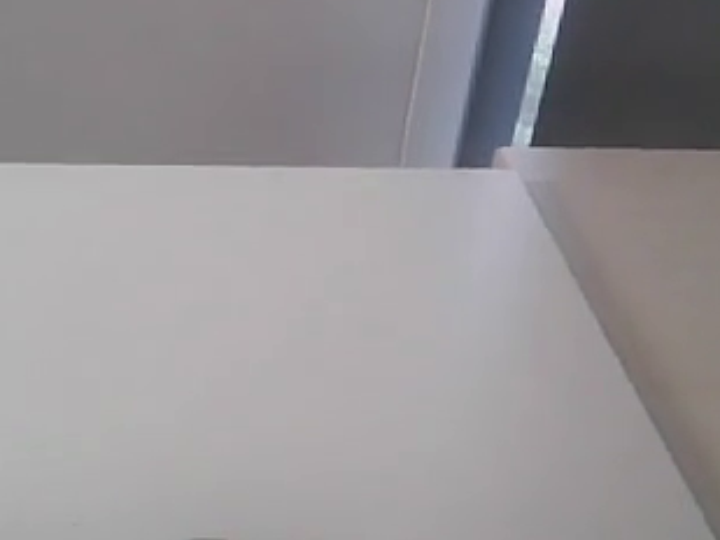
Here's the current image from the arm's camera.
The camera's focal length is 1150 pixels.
By how much does the camera's distance to the spot at <140, 264> exceed its distance to the spot at <94, 534>?
approximately 179mm

For the spot at <143, 247> and the spot at <702, 473>, whose distance to the camera is larger?
the spot at <143, 247>

The spot at <471, 54>: more than 400mm from the lens or not?
yep

Depth check: is the spot at <276, 392> in front of the spot at <43, 175> from the camera's point of view?
yep

